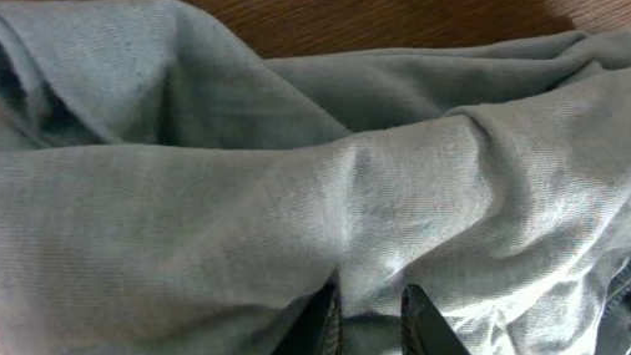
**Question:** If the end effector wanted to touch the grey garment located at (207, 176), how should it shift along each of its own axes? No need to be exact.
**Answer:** Left 32 millimetres, then up 34 millimetres, then forward 1 millimetre.

